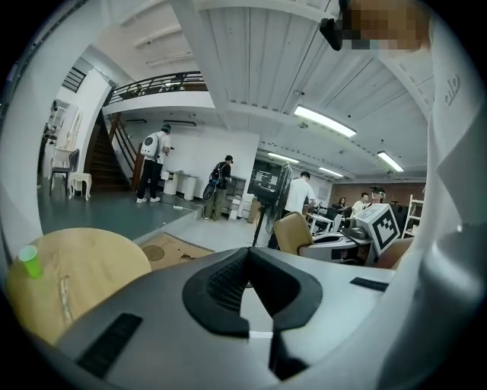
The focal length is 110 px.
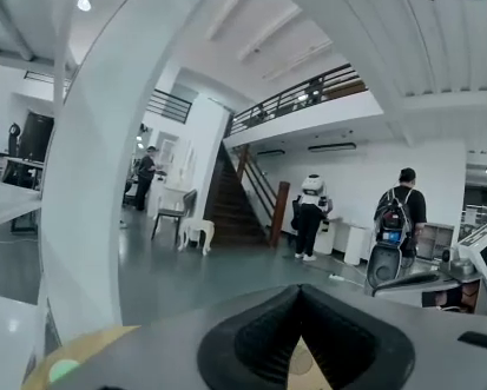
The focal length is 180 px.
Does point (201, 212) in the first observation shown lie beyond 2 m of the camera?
Yep

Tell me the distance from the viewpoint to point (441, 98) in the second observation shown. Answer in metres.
1.15 m

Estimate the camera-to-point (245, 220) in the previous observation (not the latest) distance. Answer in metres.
3.91 m

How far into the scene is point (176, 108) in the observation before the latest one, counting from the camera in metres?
2.38 m

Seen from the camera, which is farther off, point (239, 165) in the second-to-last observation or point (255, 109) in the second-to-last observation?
Point (239, 165) in the second-to-last observation

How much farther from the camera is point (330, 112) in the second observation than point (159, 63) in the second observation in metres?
2.14 m

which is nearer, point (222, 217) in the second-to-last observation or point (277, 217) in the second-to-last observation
Point (277, 217) in the second-to-last observation

